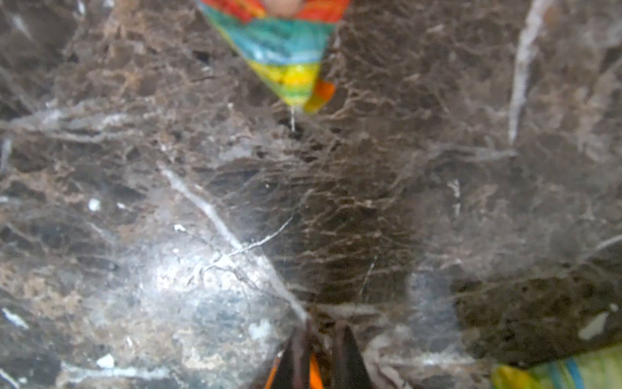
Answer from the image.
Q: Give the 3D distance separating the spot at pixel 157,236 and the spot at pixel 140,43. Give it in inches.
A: Approx. 2.2 inches.
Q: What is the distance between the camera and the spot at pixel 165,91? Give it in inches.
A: Approx. 3.4 inches.
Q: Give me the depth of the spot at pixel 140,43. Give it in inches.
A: Approx. 3.3 inches.
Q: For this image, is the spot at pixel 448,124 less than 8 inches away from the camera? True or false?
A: True.
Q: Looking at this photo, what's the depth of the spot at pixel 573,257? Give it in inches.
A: Approx. 3.5 inches.
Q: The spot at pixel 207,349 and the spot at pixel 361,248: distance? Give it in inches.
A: Approx. 2.6 inches.
